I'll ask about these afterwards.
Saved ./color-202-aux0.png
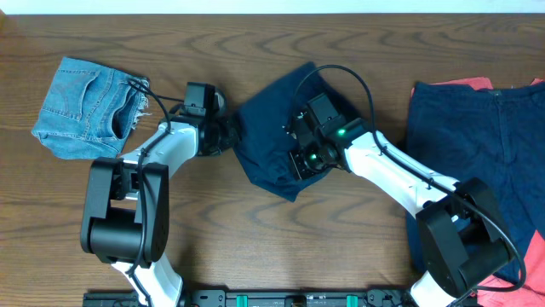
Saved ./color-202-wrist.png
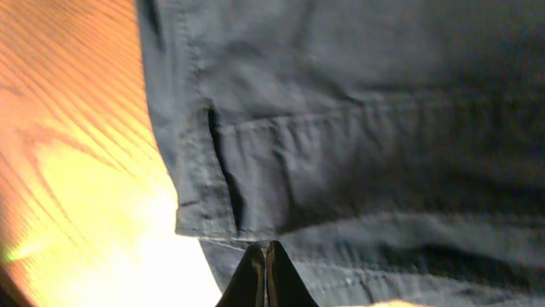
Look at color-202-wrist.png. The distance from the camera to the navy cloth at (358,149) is fourteen centimetres.
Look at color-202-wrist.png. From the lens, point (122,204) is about twenty centimetres away.
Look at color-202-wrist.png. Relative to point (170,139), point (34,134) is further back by five centimetres.
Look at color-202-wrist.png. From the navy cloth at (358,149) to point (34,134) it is twenty-three centimetres.
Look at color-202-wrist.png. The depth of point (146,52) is seventeen centimetres.
